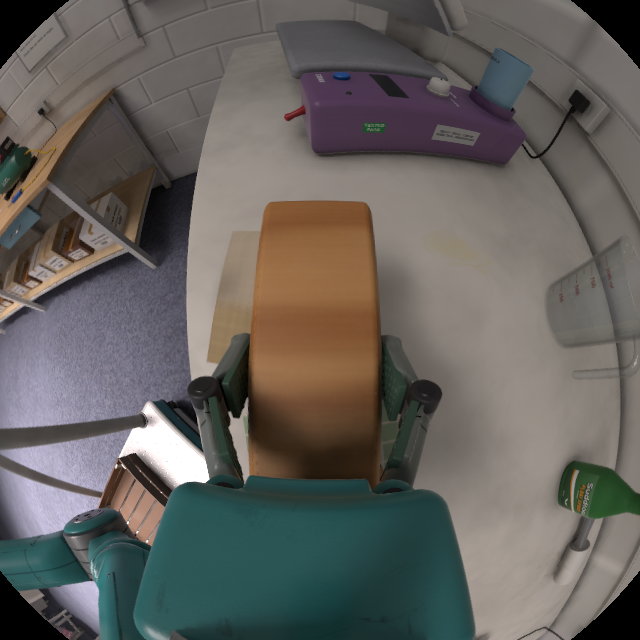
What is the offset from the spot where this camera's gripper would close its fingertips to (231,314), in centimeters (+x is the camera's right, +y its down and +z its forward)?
(-8.7, -2.8, 10.1)

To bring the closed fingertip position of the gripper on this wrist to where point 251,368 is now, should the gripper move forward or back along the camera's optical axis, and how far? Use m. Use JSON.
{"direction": "back", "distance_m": 0.021}

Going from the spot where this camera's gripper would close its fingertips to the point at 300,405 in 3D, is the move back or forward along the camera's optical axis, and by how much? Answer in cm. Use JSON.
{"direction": "back", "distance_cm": 2.7}

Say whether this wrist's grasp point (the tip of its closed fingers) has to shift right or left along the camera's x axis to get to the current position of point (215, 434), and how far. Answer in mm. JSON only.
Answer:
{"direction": "left", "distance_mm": 34}

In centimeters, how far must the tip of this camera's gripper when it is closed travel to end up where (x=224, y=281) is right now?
15.3

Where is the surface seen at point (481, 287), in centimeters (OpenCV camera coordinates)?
(19.0, -3.8, 24.4)

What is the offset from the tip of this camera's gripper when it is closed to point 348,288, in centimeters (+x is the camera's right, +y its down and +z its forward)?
(1.7, -3.9, -1.4)

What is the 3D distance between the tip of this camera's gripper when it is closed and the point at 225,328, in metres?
0.135

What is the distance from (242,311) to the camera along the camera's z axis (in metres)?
0.236

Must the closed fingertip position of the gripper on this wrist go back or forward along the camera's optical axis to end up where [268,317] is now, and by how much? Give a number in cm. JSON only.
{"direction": "back", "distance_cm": 1.7}

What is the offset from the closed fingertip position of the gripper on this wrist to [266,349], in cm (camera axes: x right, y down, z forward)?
(-2.3, -0.9, -2.1)

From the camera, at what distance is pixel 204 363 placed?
0.227 meters

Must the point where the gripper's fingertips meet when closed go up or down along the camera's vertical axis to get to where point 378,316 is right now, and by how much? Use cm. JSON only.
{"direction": "up", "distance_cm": 2.5}

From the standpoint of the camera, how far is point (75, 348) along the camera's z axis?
1.119m

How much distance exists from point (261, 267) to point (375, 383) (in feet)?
0.267

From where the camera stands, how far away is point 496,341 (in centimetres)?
23.0

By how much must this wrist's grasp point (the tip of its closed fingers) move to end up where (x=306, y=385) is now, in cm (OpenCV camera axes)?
(-0.4, 0.7, -2.5)

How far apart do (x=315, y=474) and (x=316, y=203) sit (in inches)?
5.70

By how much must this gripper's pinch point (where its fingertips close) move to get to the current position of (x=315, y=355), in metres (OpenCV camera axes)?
(0.000, -0.006, -0.022)

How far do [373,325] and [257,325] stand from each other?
0.056 metres
